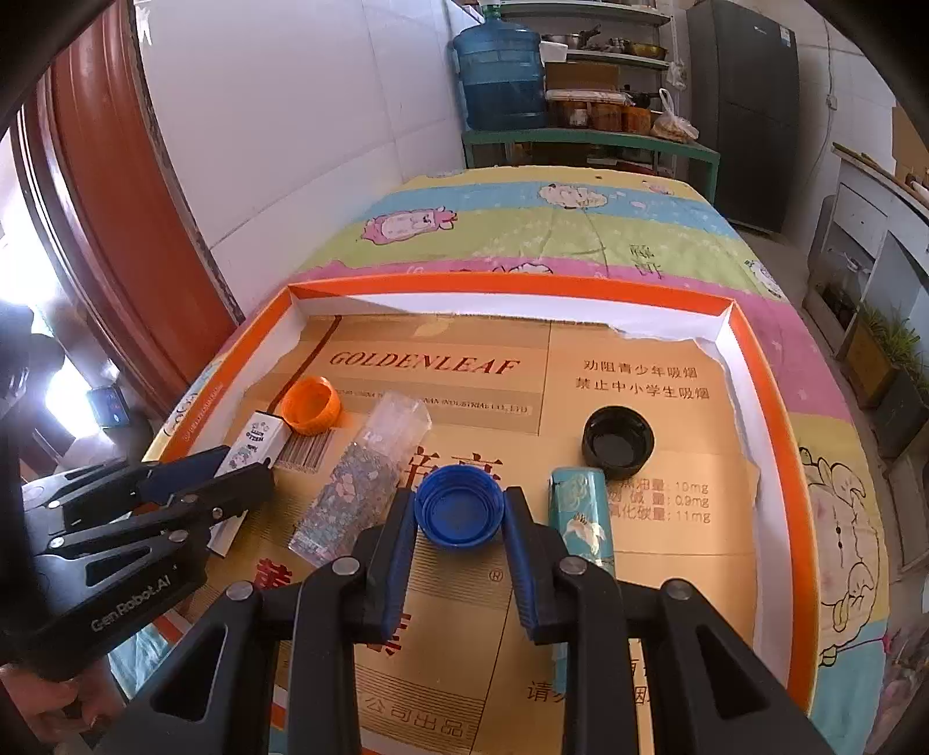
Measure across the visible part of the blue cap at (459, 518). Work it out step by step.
True span ≈ 3.0 cm
Endpoints: (459, 464), (459, 549)
Span in the image = 549 − 464 = 85 px
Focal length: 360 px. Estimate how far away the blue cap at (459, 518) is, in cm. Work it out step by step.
Distance = focal length × true span ÷ span in the image = 360 × 3.0 ÷ 85 = 12.7 cm
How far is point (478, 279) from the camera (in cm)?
19.8
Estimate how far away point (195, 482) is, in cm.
13.8
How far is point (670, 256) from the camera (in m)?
0.25
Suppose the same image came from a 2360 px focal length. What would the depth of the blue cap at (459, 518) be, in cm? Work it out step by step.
Distance = focal length × true span ÷ span in the image = 2360 × 3.0 ÷ 85 = 83.3 cm
